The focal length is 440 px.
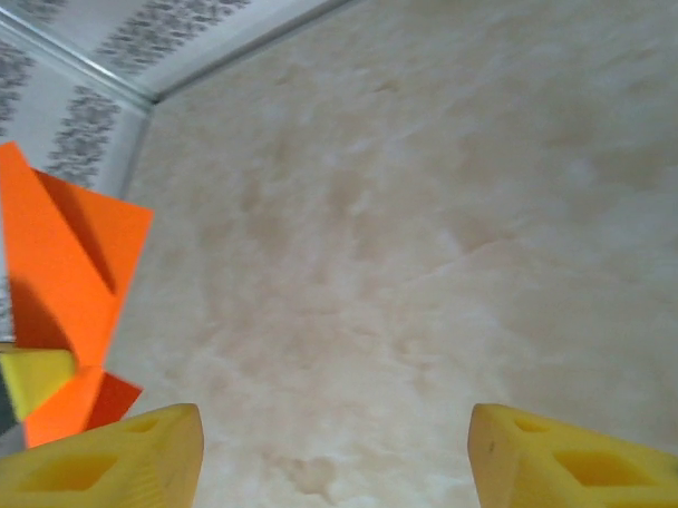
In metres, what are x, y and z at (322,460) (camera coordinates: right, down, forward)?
(-0.011, 0.144, 0.301)

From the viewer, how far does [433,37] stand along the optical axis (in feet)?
1.18

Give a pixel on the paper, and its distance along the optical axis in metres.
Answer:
(66, 256), 0.239 metres

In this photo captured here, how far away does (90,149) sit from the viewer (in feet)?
2.39

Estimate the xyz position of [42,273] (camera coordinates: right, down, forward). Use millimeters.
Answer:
(-162, 11, 236)

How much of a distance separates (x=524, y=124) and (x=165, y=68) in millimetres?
601

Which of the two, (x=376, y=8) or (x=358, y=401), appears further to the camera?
(x=376, y=8)

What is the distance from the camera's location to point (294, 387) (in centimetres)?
33.9

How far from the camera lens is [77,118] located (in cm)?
71.3

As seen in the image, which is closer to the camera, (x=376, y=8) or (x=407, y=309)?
(x=407, y=309)

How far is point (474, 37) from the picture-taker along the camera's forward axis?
330 millimetres

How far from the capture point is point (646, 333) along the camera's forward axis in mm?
206

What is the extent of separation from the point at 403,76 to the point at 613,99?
0.549 ft

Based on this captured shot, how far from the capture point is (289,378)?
34.5 cm

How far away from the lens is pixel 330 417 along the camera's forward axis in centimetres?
30.8

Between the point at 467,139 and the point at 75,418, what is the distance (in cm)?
30.0

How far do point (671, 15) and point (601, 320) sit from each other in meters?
0.17
